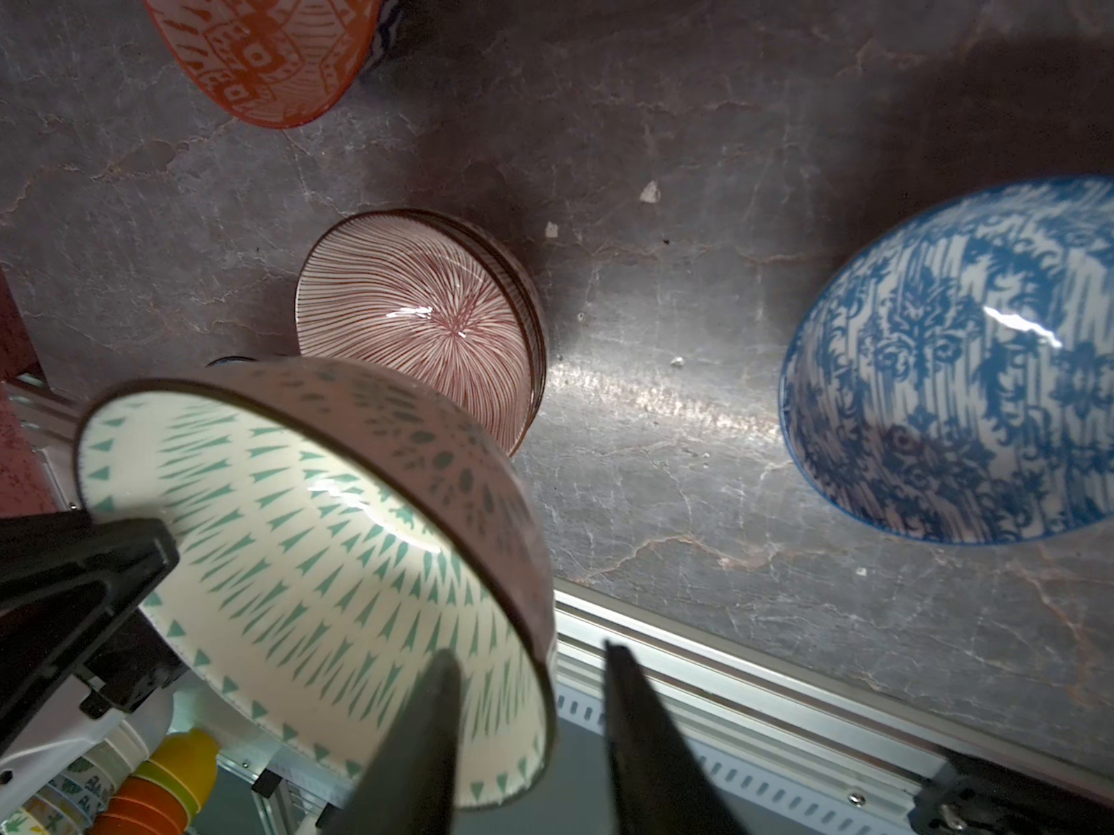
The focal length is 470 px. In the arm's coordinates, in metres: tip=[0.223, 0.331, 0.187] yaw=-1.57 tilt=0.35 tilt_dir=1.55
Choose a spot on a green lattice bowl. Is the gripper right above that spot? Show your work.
Green lattice bowl: at (340, 502)
Where the gripper would land: (528, 675)
Error right in the image ≈ -0.077 m
Error up in the image ≈ -0.004 m
Image right, in the arm's axes = (cos(yaw), sin(yaw)) = (cos(-1.57), sin(-1.57)) = (0.001, -1.000)
Image up, in the arm's axes = (-sin(yaw), cos(yaw)) = (1.000, 0.001)
Move = error right × image right + error up × image up = -0.077 × (0.001, -1.000) + (-0.004) × (1.000, 0.001) = (-0.004, 0.077) m
Target = tip + move = (0.223, 0.331) + (-0.004, 0.077) = (0.219, 0.408) m
Distance to move = √((-0.004)² + 0.077²) = 0.077 m
Lined up (within 0.02 m)? 0.077 ≥ 0.02, so no
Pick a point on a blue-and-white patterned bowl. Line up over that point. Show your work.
Blue-and-white patterned bowl: at (990, 387)
Where the gripper would land: (528, 675)
Error right in the image ≈ 0.134 m
Error up in the image ≈ 0.013 m
Image right, in the arm's axes = (cos(yaw), sin(yaw)) = (cos(-1.57), sin(-1.57)) = (0.001, -1.000)
Image up, in the arm's axes = (-sin(yaw), cos(yaw)) = (1.000, 0.001)
Move = error right × image right + error up × image up = 0.134 × (0.001, -1.000) + 0.013 × (1.000, 0.001) = (0.013, -0.134) m
Target = tip + move = (0.223, 0.331) + (0.013, -0.134) = (0.236, 0.197) m
Distance to move = √(0.013² + (-0.134)²) = 0.135 m
Lined up before the move (within 0.02 m)? 0.135 ≥ 0.02, so no
